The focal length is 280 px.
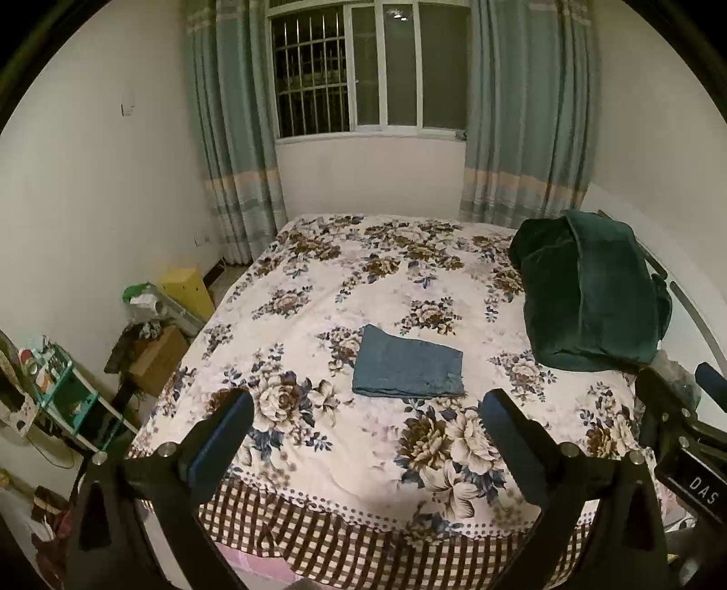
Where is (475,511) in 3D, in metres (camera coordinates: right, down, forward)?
(0.247, 0.456, 0.461)

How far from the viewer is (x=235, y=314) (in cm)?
99.7

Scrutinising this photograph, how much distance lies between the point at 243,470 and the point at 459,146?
184.1 cm

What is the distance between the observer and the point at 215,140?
1490mm

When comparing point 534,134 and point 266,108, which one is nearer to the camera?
point 534,134

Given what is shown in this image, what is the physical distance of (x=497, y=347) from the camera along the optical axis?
0.825 metres

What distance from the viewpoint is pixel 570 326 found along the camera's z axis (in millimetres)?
700

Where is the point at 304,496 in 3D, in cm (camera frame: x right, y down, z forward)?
(-13.4, 42.4, 50.8)

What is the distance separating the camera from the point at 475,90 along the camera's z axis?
1115 mm

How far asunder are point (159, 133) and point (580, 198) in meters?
2.739

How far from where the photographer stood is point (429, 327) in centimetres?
90.4

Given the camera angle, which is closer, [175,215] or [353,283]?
[353,283]

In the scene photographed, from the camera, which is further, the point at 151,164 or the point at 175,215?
the point at 175,215

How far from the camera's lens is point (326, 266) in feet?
3.931

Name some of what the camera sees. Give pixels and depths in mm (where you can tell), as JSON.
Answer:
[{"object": "flowered bedspread", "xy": [318, 290], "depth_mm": 1074}, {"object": "dark green blanket", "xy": [591, 290], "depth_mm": 685}, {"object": "barred window", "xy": [364, 68]}]

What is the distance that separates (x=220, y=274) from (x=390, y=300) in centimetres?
178.2

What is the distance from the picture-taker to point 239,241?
2020mm

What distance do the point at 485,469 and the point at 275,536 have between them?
1.648 feet
